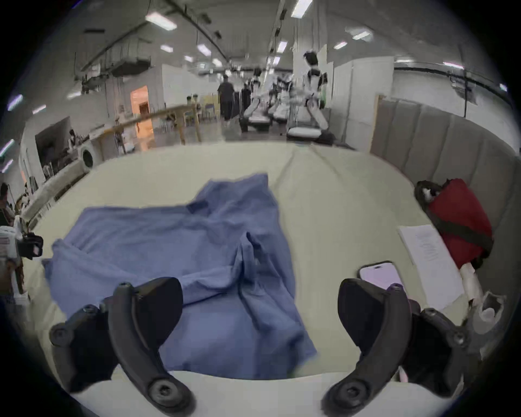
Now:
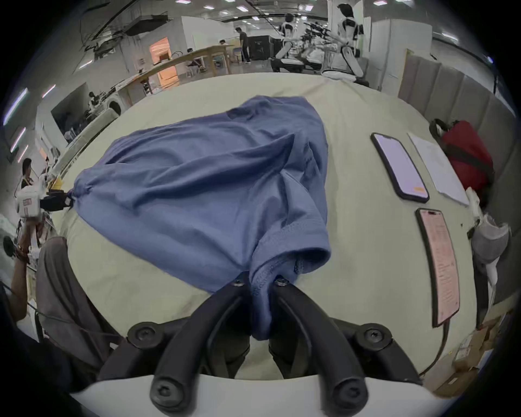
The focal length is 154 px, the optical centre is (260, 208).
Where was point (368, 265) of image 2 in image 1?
out of view
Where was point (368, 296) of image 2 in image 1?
out of view
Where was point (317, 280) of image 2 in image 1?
out of view
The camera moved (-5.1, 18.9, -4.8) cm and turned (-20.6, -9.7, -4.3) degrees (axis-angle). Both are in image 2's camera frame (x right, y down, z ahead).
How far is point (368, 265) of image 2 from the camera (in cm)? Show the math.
In image 1: out of view, so can't triangulate
Estimated depth ~ 12.0 cm
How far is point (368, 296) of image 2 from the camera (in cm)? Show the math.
In image 1: out of view, so can't triangulate
Estimated depth ~ 10.5 cm
